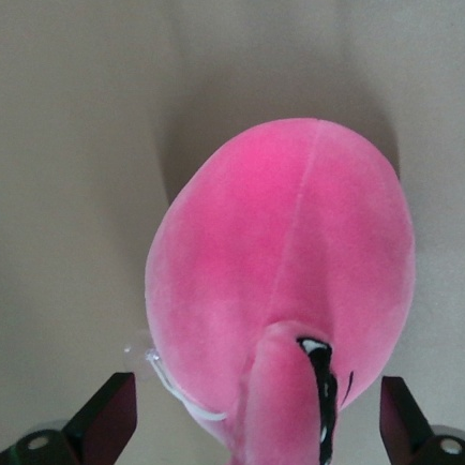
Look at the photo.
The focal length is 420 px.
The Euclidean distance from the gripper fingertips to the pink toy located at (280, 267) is 5 centimeters.
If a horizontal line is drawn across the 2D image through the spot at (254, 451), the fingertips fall above it.
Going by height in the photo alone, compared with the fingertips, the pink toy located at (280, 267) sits higher.
